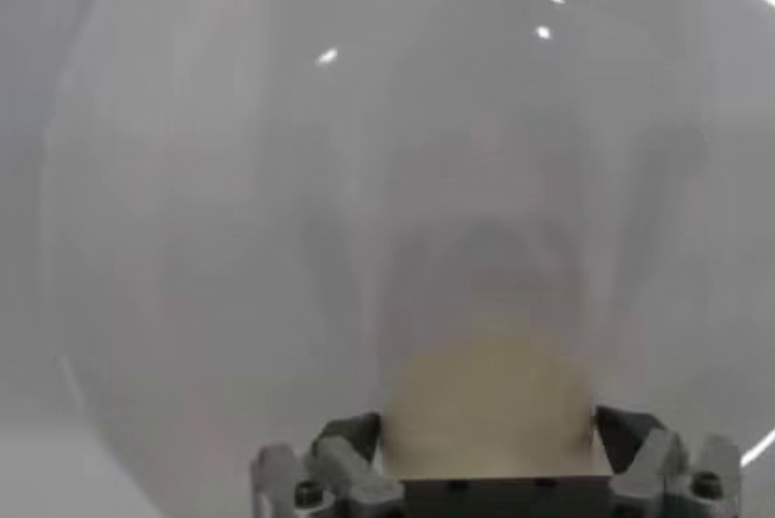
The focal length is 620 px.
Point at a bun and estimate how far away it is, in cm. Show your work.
Pixel: (488, 403)
Edge pixels: (385, 407), (590, 400)
Apparent span = sqrt((590 - 385)^2 + (407 - 400)^2) = 205 px
True span ≈ 8.0 cm
Depth = focal length * true span / apparent span = 620 * 8.0 / 205 = 24.2 cm
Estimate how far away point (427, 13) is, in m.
0.236
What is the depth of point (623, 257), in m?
0.250
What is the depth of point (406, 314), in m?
0.241
